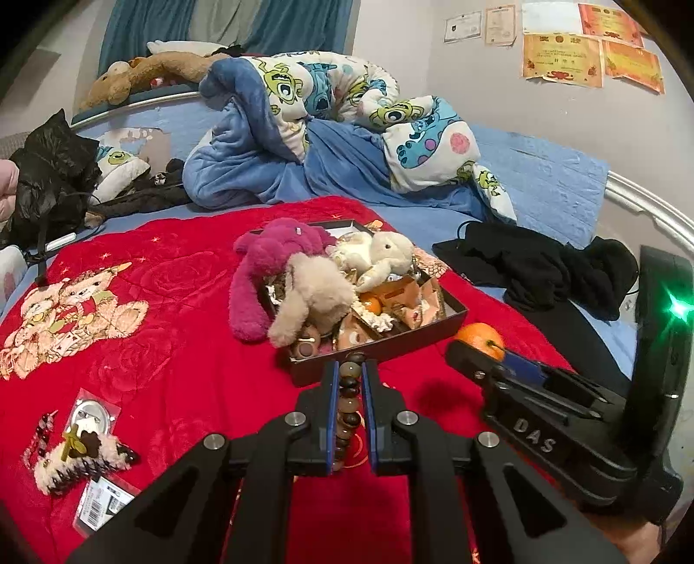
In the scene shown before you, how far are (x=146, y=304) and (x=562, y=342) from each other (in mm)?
612

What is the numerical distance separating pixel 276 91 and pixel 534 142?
908mm

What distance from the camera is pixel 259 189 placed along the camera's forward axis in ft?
2.446

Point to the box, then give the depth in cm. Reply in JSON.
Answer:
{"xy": [451, 323], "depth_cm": 29.0}

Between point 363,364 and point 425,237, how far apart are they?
562mm

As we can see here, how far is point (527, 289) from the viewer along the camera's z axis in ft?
1.251

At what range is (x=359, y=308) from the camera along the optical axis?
0.275m

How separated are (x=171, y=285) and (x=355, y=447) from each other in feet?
1.157

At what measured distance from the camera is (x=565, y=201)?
63.1cm

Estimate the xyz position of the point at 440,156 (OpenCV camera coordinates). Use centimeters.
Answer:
(31.2, -47.0, 76.4)

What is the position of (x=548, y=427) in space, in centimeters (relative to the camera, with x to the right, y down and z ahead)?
(7.8, 5.0, 7.1)

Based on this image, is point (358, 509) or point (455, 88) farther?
point (455, 88)

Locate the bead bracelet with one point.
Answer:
[349,393]

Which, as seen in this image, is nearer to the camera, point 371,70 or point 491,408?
point 491,408

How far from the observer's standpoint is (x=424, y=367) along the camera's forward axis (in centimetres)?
26.3

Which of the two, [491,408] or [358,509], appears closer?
[491,408]

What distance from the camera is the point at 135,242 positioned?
45.7 cm

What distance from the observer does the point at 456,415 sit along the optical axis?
8.33 inches

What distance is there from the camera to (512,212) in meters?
0.799
